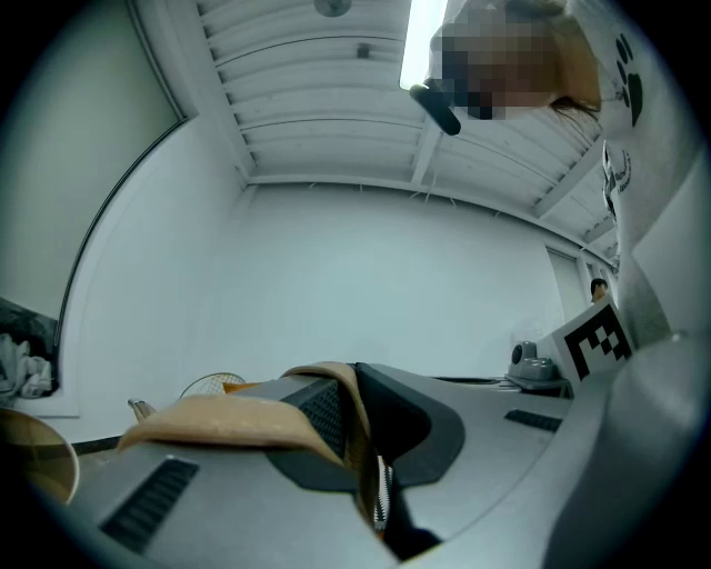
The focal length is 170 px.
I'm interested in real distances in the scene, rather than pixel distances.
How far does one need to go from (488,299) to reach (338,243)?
5.221 ft

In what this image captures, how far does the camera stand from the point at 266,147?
1.49 m

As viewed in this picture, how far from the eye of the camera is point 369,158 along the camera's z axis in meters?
1.63

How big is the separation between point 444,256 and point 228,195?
7.946ft

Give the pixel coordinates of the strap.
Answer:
[217,418]

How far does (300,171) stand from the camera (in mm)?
1724

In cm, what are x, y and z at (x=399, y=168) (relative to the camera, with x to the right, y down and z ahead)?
(52.3, -134.0, 169.6)

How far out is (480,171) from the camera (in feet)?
4.84

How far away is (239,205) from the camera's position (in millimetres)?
1649

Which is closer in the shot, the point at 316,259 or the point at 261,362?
the point at 261,362

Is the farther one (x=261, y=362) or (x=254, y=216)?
(x=254, y=216)

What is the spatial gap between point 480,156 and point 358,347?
7.643 feet

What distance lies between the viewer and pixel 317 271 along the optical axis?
1472mm

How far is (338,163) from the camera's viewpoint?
1.72m

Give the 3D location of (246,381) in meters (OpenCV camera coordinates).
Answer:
(-0.865, 0.789, 1.089)

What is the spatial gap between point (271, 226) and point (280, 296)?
80.7 centimetres

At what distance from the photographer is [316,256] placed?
60.04 inches

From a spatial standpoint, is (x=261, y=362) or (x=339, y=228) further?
(x=339, y=228)
